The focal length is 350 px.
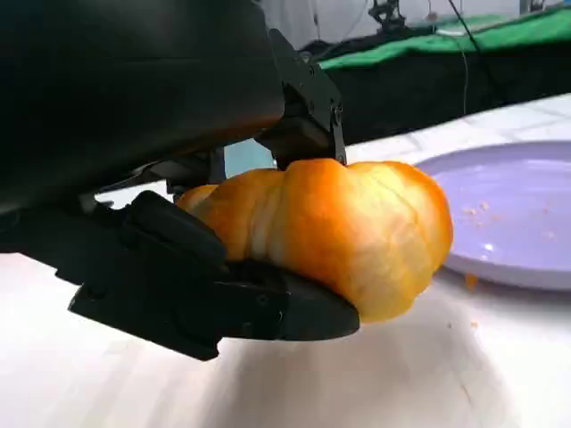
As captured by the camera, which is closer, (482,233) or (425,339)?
(425,339)

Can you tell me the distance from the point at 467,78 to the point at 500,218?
0.685 meters

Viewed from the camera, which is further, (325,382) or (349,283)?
(325,382)

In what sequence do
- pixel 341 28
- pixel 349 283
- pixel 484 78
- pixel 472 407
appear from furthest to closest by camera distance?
pixel 341 28 > pixel 484 78 > pixel 472 407 > pixel 349 283

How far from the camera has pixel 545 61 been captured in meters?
0.784

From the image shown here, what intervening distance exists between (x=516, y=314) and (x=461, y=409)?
2.49 inches

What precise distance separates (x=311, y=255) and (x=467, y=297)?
0.412ft

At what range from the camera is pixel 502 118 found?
498 mm

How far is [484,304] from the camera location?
0.180m

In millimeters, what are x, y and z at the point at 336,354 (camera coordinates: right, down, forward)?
(23, 68, 170)

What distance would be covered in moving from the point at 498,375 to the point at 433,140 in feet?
1.253

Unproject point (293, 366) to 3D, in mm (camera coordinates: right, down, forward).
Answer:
(1, 73, 169)

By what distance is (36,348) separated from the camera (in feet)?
0.730

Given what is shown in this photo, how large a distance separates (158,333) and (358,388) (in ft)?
0.338

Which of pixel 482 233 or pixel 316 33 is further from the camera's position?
pixel 316 33

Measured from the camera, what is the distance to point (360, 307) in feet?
0.371

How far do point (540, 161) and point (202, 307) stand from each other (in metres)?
0.322

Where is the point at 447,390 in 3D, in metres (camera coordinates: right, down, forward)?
(0.064, 0.071, 0.141)

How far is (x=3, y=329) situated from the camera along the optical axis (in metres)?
0.252

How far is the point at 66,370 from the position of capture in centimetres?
19.8

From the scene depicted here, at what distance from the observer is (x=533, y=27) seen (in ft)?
2.490

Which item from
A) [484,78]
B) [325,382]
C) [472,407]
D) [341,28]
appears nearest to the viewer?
[472,407]

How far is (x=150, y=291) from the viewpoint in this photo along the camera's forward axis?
0.079 metres
